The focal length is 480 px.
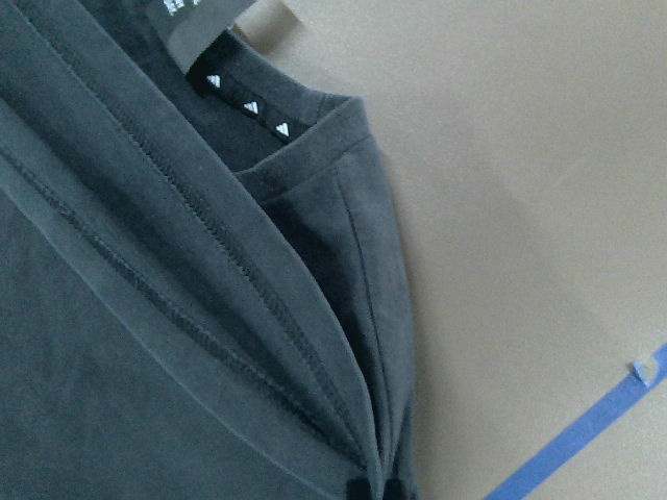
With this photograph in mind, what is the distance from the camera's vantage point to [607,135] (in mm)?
191

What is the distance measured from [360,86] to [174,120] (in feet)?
0.25

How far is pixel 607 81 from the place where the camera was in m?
0.19

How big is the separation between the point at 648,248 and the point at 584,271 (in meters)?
0.03

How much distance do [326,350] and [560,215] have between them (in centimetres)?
10.8

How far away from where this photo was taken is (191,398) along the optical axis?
0.19 m

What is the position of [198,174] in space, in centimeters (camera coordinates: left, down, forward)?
(5.2, -2.8, 18.4)

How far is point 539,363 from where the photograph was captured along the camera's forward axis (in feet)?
0.64

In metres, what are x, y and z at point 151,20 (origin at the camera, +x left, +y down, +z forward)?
(0.078, -0.098, 0.205)

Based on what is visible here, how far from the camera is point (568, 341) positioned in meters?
0.19

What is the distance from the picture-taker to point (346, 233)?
0.612ft

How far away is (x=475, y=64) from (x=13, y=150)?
194 millimetres

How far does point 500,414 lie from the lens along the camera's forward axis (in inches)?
7.69

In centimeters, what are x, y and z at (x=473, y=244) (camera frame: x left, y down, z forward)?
(-5.7, -0.2, 19.6)

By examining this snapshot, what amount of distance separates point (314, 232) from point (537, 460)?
0.13 m

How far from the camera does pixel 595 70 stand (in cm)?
19.2

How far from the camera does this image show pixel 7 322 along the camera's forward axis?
0.21 meters

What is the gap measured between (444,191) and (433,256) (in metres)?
0.03
